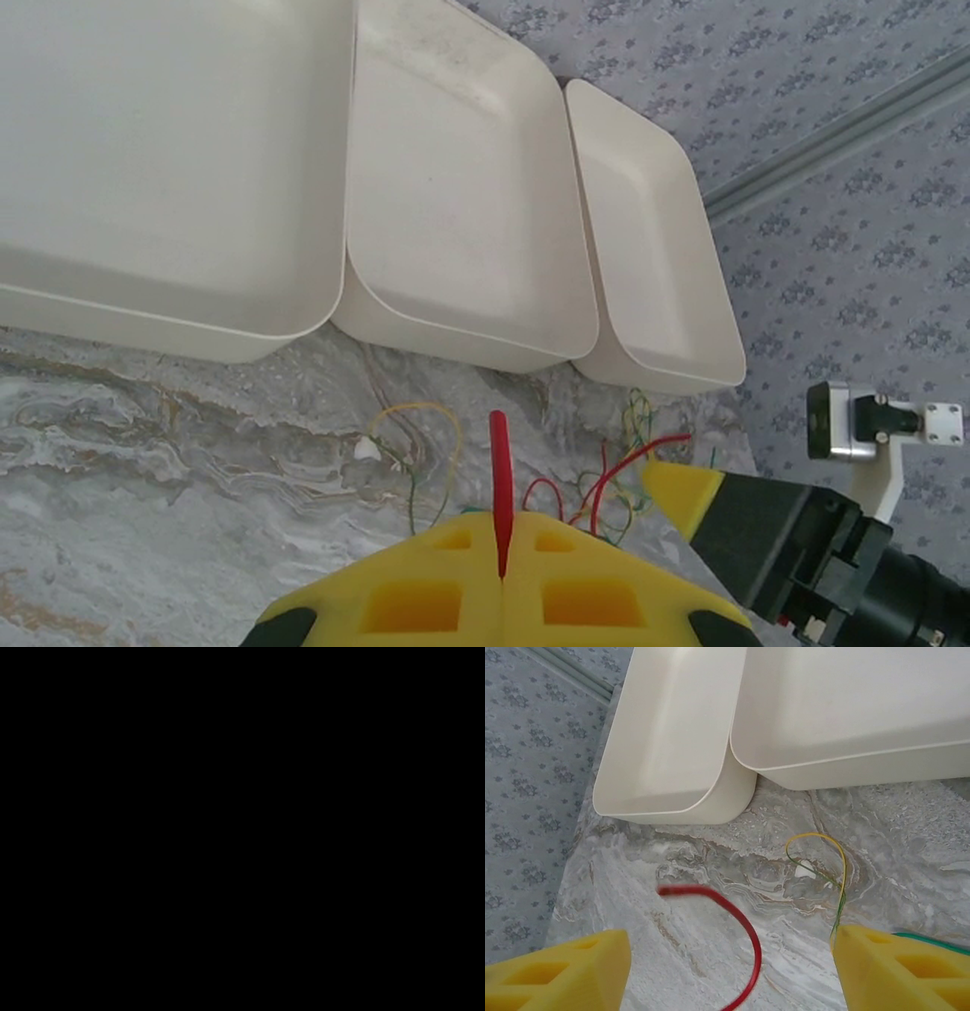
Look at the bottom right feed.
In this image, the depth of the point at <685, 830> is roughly 41.1 centimeters.
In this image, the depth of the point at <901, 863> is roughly 23.9 centimeters.
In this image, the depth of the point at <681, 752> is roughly 46.2 centimeters.
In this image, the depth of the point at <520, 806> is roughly 60.7 centimeters.
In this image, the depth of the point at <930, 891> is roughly 22.3 centimeters.
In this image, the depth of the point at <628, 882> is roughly 45.9 centimeters.
